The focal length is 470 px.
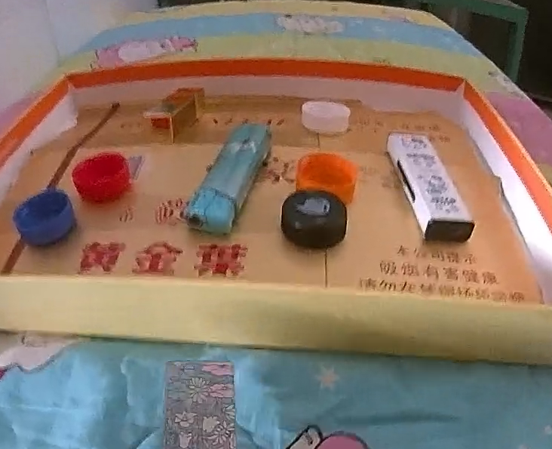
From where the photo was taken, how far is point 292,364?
15.7 cm

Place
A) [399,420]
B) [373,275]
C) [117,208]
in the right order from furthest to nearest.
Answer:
1. [117,208]
2. [373,275]
3. [399,420]

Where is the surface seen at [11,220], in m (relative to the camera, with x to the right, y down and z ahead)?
(-0.141, -0.008, 0.225)

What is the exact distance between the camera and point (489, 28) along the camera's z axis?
1920 mm

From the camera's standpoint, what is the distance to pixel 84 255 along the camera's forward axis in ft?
0.664

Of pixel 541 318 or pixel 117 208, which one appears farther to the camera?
pixel 117 208

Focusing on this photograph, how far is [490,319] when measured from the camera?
0.146 m

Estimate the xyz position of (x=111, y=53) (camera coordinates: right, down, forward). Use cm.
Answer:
(-17.5, -20.6, 48.9)

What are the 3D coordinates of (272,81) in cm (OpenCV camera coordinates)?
(0.0, -10.6, 33.3)

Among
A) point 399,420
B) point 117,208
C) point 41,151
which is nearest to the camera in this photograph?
point 399,420

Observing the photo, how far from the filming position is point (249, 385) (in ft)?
0.495

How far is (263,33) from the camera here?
0.511 metres

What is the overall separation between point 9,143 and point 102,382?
0.599ft

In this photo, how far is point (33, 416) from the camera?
137mm

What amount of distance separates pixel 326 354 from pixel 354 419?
0.088 ft

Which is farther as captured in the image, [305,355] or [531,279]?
[531,279]

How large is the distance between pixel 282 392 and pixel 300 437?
1.8 centimetres

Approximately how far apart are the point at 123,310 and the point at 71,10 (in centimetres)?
54.0

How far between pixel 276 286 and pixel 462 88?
0.839ft

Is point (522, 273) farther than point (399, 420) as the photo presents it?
Yes

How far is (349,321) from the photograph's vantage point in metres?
0.151

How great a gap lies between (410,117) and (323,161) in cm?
12.0

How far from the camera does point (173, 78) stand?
0.332m
